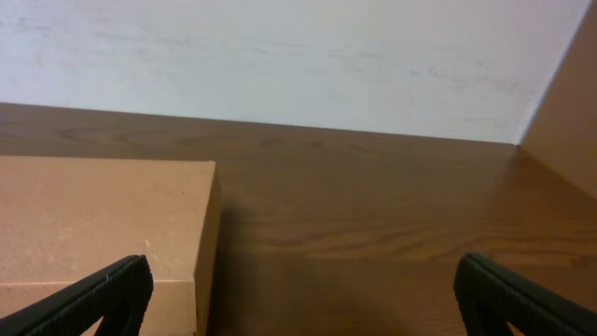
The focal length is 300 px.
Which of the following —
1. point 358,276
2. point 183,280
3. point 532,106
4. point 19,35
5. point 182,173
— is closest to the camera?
point 183,280

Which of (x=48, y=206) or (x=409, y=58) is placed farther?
(x=409, y=58)

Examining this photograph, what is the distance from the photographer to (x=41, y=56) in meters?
0.525

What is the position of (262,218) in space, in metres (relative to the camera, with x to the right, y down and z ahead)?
(-0.040, 0.063, 0.367)

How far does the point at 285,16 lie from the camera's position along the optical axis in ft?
1.691

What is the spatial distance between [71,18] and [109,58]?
77 millimetres

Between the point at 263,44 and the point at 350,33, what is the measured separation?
15.6 centimetres

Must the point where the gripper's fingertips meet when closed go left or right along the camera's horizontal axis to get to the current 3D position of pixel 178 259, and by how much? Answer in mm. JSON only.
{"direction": "left", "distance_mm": 68}

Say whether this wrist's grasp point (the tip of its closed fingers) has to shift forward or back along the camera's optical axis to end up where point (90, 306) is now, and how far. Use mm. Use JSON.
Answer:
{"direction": "back", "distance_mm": 26}

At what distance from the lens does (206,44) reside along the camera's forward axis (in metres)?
0.529

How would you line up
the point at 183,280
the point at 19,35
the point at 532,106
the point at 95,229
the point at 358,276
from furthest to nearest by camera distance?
the point at 532,106 > the point at 19,35 > the point at 358,276 > the point at 95,229 > the point at 183,280

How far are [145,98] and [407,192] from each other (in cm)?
49.8

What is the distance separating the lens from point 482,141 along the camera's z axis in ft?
2.196

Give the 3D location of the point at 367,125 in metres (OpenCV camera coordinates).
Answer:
(0.149, -0.086, 0.632)

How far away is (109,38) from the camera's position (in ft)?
1.691

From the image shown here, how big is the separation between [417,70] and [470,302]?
22.46 inches

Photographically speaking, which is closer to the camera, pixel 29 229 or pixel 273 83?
pixel 29 229

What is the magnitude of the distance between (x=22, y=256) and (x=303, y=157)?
389 millimetres

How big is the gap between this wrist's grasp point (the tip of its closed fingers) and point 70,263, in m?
0.141

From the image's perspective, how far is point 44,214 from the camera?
0.193 metres

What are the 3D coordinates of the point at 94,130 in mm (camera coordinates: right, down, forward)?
(-343, -62, 512)

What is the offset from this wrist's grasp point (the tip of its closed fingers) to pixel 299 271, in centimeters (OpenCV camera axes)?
(0.4, 7.1, 21.1)

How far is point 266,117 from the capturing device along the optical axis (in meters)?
0.607

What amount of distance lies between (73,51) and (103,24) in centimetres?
7.7

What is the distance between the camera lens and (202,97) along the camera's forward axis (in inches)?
22.76

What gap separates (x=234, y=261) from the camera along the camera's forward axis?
12.09 inches
